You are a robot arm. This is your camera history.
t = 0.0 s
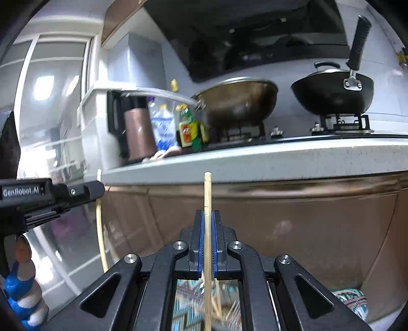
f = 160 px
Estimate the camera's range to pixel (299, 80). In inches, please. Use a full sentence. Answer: The z-distance from the camera to pixel (299, 80) is 13.2 inches.
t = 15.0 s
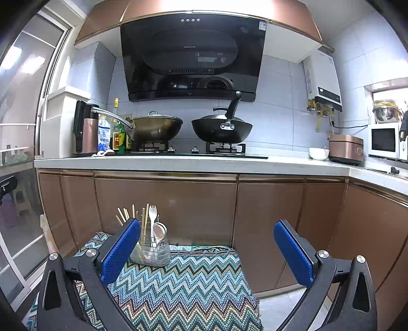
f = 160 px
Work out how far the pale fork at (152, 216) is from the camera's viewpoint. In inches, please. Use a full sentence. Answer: The distance between the lens and the pale fork at (152, 216) is 18.5 inches.
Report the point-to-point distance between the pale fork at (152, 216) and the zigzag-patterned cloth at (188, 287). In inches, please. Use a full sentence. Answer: The 3D distance between the pale fork at (152, 216) and the zigzag-patterned cloth at (188, 287) comes to 9.9 inches.
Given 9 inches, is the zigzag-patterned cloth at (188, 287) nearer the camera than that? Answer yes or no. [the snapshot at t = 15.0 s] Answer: no
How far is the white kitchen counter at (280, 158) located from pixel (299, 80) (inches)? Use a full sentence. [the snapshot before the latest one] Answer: The distance separating the white kitchen counter at (280, 158) and pixel (299, 80) is roughly 12.6 inches.
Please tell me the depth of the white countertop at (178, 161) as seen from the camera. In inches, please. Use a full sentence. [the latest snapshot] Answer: The depth of the white countertop at (178, 161) is 19.9 inches.
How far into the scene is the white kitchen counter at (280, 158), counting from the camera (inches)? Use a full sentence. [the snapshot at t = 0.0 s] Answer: The estimated depth of the white kitchen counter at (280, 158) from the camera is 7.9 inches.
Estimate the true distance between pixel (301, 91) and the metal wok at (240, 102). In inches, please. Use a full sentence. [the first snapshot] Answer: Going straight from pixel (301, 91) to the metal wok at (240, 102) covers 7.9 inches.
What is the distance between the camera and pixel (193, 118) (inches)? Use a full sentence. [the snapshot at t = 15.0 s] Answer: Pixel (193, 118) appears at a camera distance of 40.7 inches.
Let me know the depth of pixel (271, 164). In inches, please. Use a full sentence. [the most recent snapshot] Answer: Pixel (271, 164) sits 20.2 inches from the camera.
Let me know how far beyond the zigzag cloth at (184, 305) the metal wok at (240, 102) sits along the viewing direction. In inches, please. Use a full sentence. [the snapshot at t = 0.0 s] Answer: Taking the zigzag cloth at (184, 305) as the reference, the metal wok at (240, 102) is farther away by 4.9 inches.
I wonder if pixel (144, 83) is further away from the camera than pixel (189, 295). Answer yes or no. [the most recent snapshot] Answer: yes
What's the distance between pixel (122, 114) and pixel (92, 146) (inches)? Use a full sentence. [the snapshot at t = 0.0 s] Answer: The distance separating pixel (122, 114) and pixel (92, 146) is roughly 8.9 inches.
